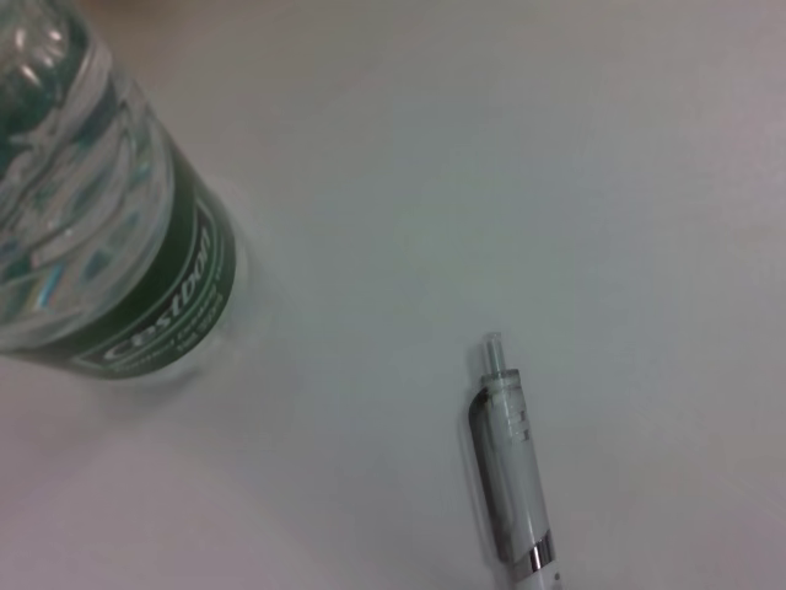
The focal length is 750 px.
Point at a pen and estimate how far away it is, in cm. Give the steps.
Location: (516, 479)
Edge pixels: (479, 470), (535, 459)
Size in the image = √((535 − 479)² + (470 − 459)²) = 57 px
True size ≈ 1.6 cm
Distance = focal length × true size / size in the image = 750 × 1.6 / 57 = 21.1 cm
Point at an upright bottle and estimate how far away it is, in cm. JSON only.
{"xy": [105, 245], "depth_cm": 13.1}
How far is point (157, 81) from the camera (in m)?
0.237
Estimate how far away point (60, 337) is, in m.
0.139
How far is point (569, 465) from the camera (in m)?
0.209
